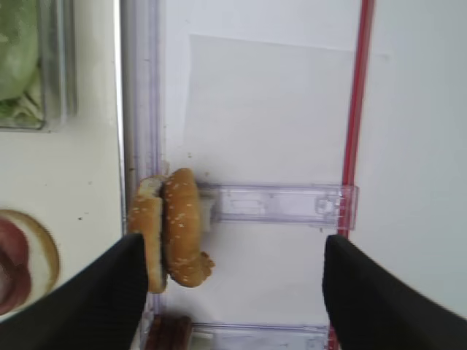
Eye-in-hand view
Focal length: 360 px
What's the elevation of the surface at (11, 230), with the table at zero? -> 2.0 cm.
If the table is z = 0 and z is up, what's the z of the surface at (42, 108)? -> 3.7 cm.
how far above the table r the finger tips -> 18.5 cm.
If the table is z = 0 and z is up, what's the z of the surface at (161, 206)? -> 7.7 cm.
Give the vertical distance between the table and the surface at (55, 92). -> 3.1 cm.
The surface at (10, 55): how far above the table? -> 4.3 cm.
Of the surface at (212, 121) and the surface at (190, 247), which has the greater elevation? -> The surface at (190, 247).
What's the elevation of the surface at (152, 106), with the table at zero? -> 0.0 cm.
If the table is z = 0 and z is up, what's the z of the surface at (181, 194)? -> 6.9 cm.
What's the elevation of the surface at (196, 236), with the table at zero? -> 7.9 cm.
